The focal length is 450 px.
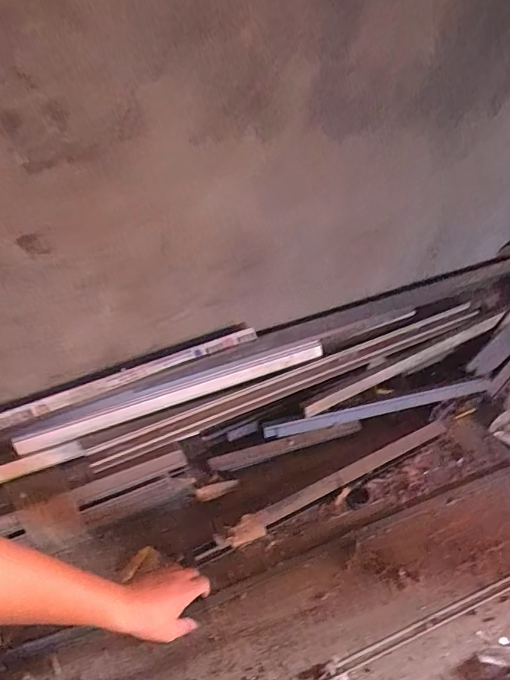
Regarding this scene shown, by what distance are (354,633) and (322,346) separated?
489 mm

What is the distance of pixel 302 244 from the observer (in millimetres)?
761

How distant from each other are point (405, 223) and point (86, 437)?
0.626 m

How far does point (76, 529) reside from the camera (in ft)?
2.167

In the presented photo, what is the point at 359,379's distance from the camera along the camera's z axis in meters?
0.844

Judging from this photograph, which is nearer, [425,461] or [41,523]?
[41,523]

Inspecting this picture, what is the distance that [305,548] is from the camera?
0.668 metres

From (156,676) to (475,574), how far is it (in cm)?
51.1

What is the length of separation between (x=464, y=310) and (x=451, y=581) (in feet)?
1.803

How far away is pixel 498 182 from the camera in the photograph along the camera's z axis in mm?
850

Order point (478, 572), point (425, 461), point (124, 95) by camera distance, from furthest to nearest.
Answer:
point (425, 461), point (478, 572), point (124, 95)

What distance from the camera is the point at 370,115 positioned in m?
0.708

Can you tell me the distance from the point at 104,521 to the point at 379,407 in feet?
1.727

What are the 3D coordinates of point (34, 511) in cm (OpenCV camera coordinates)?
(-30.9, 25.0, 62.5)

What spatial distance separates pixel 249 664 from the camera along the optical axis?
1.745ft

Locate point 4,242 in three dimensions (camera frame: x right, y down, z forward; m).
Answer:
(-0.271, -0.087, 0.584)

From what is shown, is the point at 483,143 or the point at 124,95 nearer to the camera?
the point at 124,95

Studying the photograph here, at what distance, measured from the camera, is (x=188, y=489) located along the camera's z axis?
0.710 meters

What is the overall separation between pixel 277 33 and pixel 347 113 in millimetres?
132

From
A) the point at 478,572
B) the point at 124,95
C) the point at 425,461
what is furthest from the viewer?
the point at 425,461

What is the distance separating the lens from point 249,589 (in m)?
0.617

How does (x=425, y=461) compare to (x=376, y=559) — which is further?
(x=425, y=461)

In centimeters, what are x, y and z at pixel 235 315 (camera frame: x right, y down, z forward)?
(-2.6, -1.9, 77.2)
